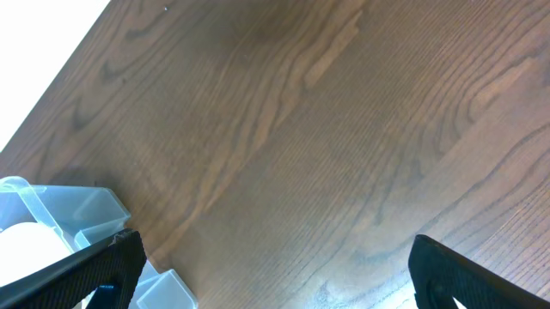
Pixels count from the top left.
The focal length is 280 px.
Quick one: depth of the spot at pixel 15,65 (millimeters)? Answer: Close to 415 mm.
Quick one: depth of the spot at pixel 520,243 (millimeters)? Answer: Close to 310 mm.
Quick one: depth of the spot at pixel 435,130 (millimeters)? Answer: Close to 334 mm.
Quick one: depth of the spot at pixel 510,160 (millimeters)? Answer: Close to 316 mm.
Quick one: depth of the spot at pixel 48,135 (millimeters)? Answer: Close to 466 mm.
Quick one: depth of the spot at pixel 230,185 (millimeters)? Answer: Close to 390 mm.
